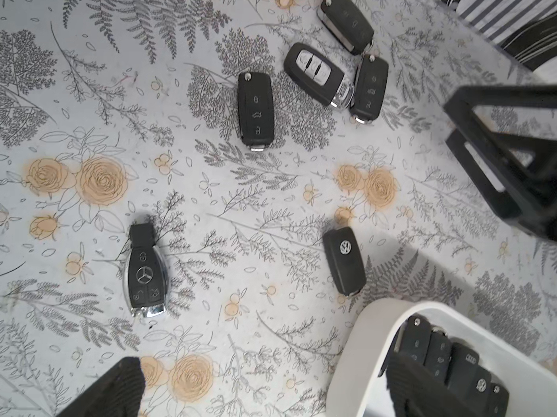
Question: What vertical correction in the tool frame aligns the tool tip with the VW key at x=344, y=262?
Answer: down: 7.4 cm

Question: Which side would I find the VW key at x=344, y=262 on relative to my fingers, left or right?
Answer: right

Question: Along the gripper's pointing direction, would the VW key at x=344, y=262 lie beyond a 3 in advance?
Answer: yep

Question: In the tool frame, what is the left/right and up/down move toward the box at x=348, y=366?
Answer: right: 8.4 cm / down: 14.6 cm

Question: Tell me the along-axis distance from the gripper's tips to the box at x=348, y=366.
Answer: 10.4 cm

